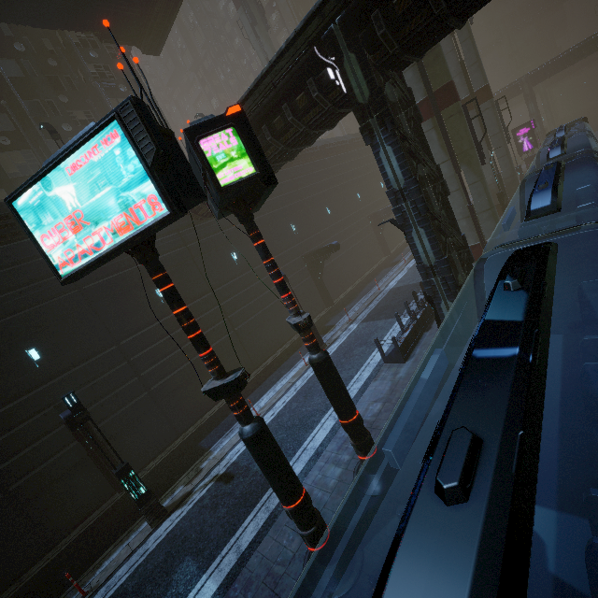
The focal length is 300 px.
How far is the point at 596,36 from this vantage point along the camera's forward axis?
1551 inches

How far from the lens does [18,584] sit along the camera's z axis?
1117cm

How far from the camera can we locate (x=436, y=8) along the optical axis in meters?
7.75

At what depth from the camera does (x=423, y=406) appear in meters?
3.74

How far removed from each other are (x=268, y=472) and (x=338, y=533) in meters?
2.91

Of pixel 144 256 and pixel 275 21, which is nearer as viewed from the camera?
pixel 144 256

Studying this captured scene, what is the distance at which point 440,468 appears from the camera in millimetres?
1811

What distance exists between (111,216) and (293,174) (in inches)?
928

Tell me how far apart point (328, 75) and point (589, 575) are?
12.1 m

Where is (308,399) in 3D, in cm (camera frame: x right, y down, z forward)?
(44, 454, 1352)

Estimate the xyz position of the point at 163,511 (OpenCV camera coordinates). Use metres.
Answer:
(-4.89, 7.65, 10.77)

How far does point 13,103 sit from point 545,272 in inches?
1310

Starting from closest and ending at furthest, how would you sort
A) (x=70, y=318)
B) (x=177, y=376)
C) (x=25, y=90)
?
(x=70, y=318), (x=177, y=376), (x=25, y=90)

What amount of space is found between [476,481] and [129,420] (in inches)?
658

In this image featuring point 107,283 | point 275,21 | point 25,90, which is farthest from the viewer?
point 275,21

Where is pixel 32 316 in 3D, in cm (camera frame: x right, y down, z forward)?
(-1156, 75, 1295)

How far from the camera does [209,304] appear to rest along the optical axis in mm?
18562

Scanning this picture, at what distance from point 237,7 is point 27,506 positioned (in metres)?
44.0

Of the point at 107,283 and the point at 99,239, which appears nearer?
the point at 99,239

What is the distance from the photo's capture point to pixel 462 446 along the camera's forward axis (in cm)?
188

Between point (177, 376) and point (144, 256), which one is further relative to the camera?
point (177, 376)

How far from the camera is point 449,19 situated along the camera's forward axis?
8133mm

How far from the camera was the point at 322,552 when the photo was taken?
6352 mm
